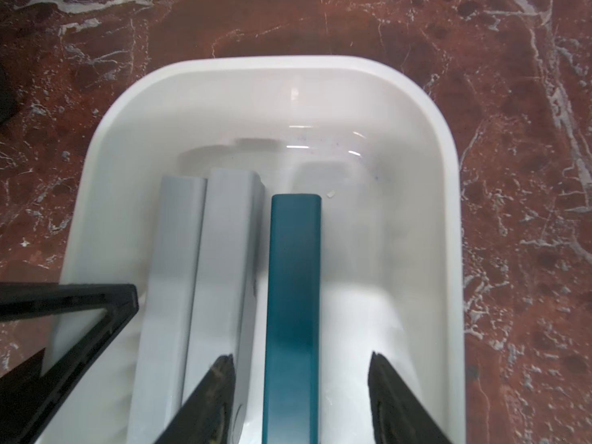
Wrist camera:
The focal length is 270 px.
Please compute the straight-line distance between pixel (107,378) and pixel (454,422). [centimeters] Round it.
16
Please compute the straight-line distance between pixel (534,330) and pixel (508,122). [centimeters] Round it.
12
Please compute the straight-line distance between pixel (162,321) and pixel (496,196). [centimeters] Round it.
20
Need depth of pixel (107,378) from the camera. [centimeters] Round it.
14
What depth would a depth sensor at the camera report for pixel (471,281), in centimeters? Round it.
16
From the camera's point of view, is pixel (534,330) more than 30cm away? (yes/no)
no
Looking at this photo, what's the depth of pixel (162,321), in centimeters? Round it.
14
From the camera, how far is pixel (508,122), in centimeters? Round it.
17
